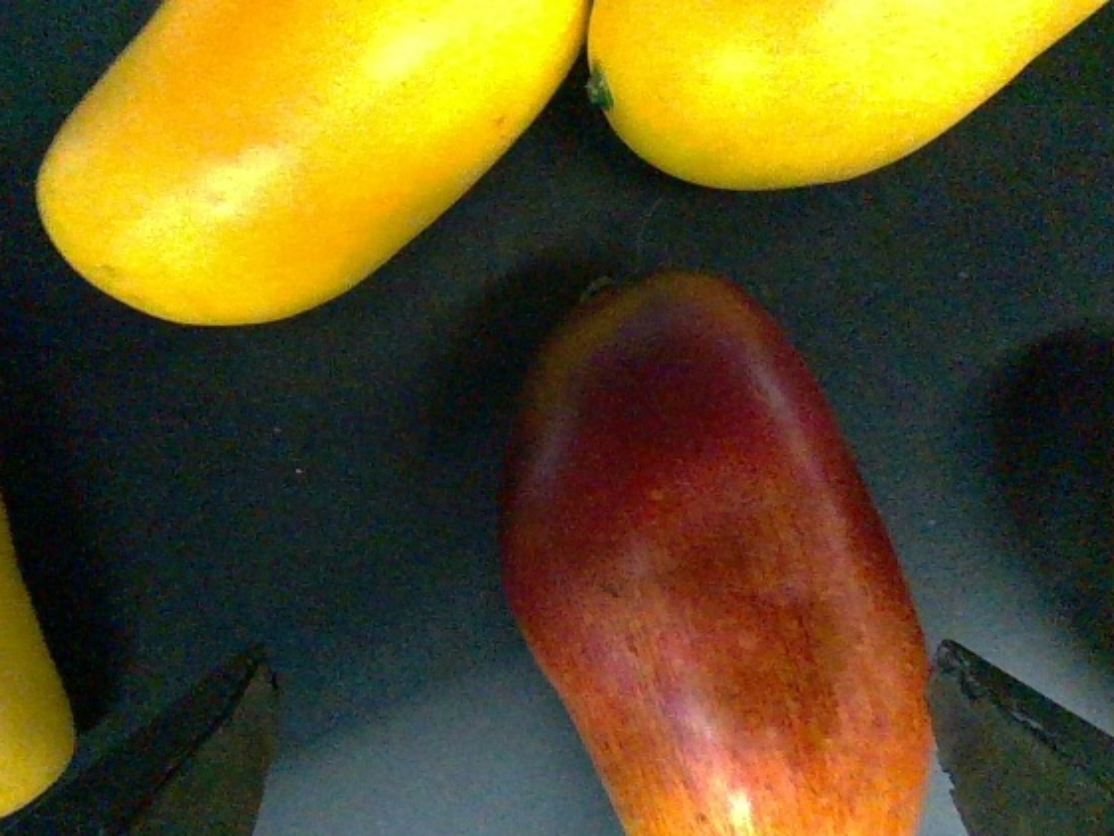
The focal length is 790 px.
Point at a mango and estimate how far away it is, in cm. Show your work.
Pixel: (703, 580)
Edges: (559, 694), (887, 533)
Apparent span = √((887 − 559)² + (694 − 533)²) = 365 px
True span ≈ 6.0 cm
Distance from the camera = focal length × true span ÷ apparent span = 790 × 6.0 ÷ 365 = 13.0 cm
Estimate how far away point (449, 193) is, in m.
0.156
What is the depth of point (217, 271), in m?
0.146
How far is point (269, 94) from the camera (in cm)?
13.3
